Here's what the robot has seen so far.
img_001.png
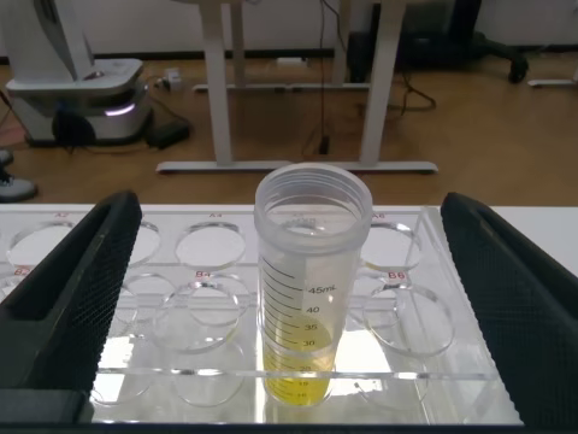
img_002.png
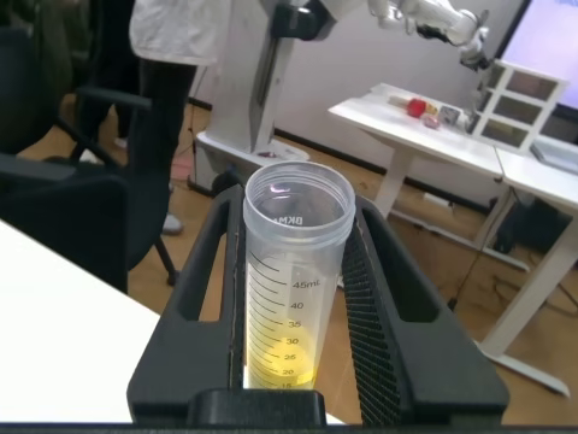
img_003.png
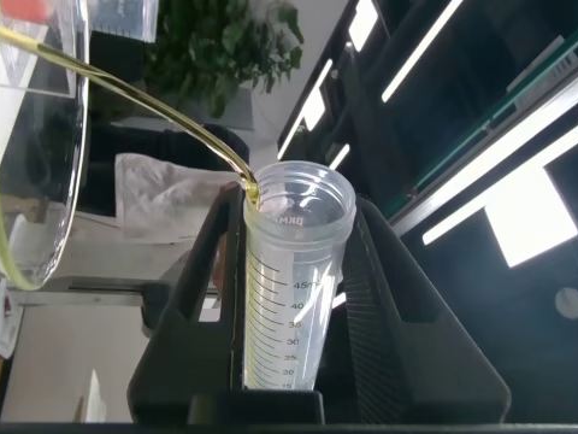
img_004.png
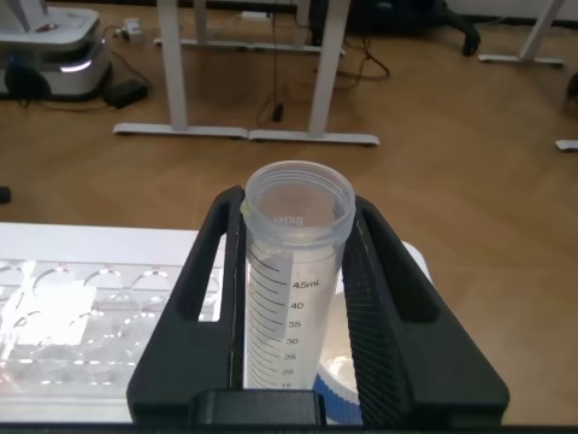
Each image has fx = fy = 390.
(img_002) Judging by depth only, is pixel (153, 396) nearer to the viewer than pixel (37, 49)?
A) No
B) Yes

B

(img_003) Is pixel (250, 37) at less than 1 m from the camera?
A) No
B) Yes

A

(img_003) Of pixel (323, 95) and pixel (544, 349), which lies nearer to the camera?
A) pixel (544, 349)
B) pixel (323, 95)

A

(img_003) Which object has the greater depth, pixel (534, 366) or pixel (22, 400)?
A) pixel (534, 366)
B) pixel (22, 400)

A

